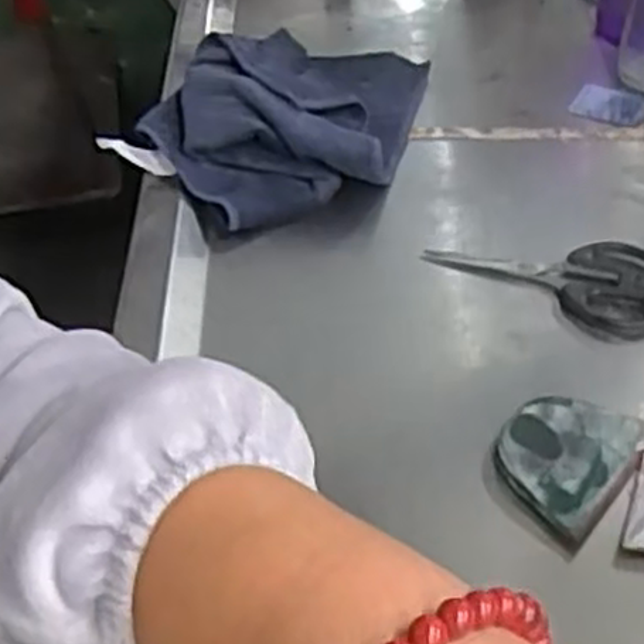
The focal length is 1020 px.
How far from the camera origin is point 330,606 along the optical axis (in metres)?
0.214

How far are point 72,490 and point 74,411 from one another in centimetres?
2.5

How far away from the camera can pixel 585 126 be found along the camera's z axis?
0.694 meters

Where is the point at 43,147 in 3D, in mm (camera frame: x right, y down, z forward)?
(-461, -289, 1703)

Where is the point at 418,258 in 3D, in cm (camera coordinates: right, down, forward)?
(5.6, -3.7, 58.6)

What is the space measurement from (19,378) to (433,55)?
542 millimetres

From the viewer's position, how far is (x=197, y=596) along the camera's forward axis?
231 mm

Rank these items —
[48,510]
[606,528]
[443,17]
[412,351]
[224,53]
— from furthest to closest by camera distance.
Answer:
1. [443,17]
2. [224,53]
3. [412,351]
4. [606,528]
5. [48,510]

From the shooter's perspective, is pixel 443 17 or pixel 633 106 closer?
pixel 633 106

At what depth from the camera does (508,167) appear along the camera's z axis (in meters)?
0.660

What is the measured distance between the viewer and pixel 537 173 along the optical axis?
0.653 meters

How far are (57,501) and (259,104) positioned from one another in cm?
41.4

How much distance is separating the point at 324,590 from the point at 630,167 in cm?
50.8

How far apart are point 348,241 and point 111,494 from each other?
1.226 ft

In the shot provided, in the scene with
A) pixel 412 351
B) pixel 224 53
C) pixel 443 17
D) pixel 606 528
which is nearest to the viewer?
pixel 606 528

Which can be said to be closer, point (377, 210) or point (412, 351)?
point (412, 351)

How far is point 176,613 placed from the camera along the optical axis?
9.24 inches

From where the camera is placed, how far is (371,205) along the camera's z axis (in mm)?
622

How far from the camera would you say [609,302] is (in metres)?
0.550

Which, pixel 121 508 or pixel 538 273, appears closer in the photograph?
pixel 121 508

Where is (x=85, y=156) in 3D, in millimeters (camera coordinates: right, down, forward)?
(-384, -270, 1668)

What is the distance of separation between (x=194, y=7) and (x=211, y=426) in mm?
1471

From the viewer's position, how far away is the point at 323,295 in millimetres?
571
